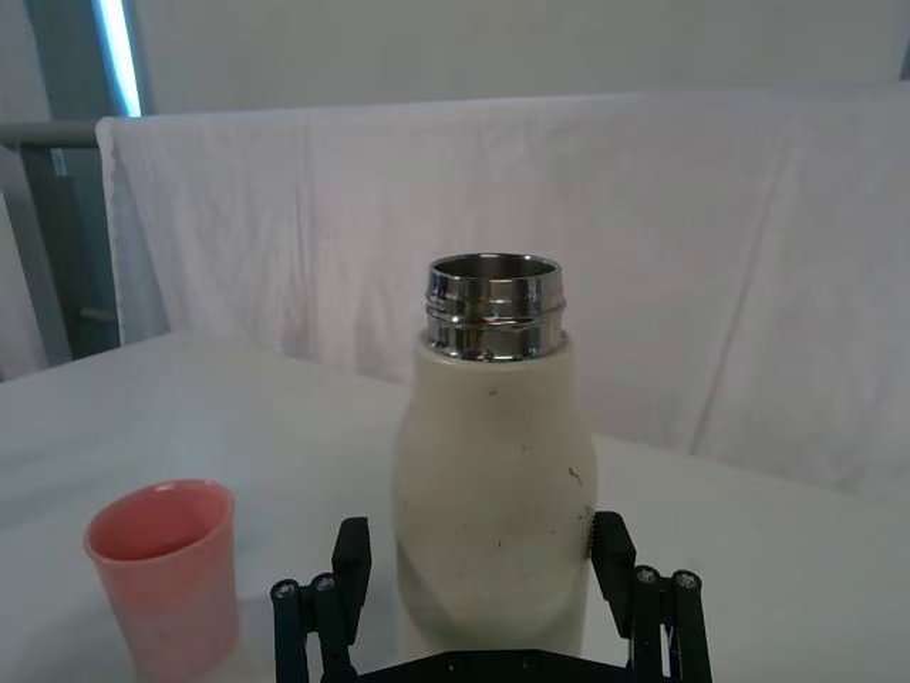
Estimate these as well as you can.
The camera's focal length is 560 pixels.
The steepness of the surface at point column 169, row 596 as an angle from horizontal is 82°.
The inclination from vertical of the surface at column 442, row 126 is 5°.
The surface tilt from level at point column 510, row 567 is 87°.
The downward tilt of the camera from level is 19°.
